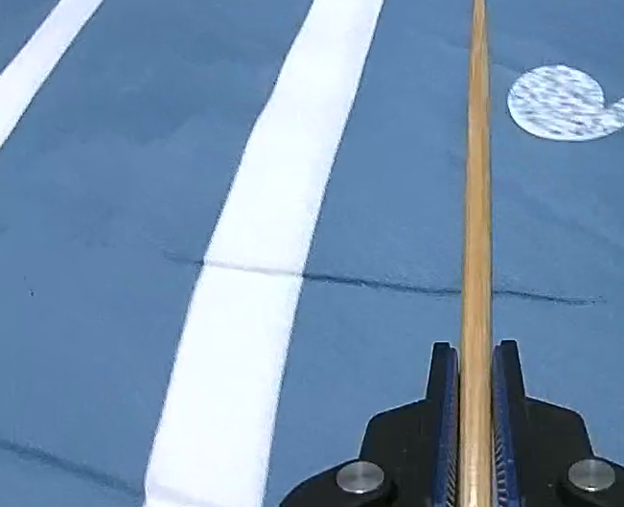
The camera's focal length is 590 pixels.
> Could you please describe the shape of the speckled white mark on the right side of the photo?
It is a rounded blob with a narrower tail curving off to the right.
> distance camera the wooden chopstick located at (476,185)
15.2 cm
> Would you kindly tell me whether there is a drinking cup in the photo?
No, there is no drinking cup in the photo.
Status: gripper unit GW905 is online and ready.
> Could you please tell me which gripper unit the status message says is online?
GW905
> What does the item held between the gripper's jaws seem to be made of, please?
Light brown wood
